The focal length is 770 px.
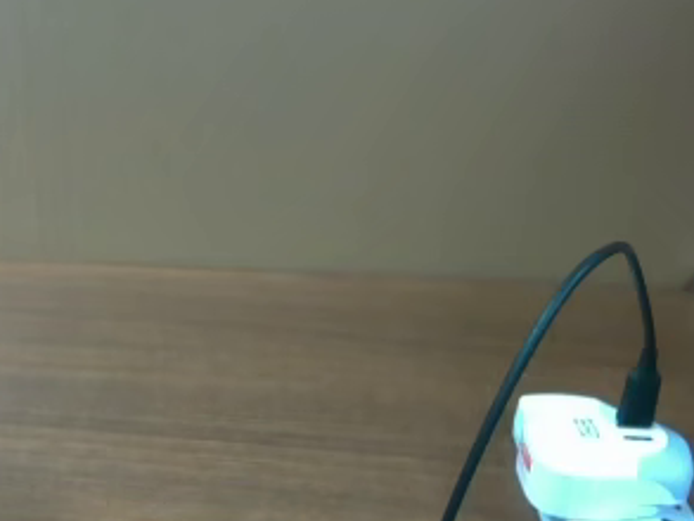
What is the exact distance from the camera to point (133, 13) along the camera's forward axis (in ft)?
1.80

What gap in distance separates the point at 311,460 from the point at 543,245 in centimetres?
31.1

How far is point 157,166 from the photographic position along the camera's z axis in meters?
0.60

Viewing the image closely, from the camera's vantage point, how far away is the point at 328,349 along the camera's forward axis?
528 millimetres

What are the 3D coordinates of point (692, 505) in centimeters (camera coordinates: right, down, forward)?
(17.3, 12.5, 40.5)

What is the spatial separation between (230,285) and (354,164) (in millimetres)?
135

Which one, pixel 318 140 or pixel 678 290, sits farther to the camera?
pixel 678 290

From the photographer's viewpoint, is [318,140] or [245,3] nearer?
[245,3]

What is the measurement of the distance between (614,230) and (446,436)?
0.905 ft

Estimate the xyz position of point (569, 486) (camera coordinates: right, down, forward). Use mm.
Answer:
(95, 98, 340)

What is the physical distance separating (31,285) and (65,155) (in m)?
0.11

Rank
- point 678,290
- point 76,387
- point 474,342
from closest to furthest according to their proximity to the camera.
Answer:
point 76,387 < point 474,342 < point 678,290

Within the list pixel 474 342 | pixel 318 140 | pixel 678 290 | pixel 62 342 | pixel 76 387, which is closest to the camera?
pixel 76 387

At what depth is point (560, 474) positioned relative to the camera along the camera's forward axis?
34.1 cm

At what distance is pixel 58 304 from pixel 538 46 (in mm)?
398

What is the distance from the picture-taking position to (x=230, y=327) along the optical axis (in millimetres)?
546

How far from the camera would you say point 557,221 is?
24.91 inches

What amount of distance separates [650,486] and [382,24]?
1.186ft

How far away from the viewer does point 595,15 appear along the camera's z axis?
568 millimetres

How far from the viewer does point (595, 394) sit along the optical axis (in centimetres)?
49.9

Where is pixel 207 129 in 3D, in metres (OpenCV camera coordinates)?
(-0.108, -0.101, 0.587)

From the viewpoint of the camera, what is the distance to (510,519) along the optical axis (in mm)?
386

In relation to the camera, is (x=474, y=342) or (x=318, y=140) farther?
(x=318, y=140)
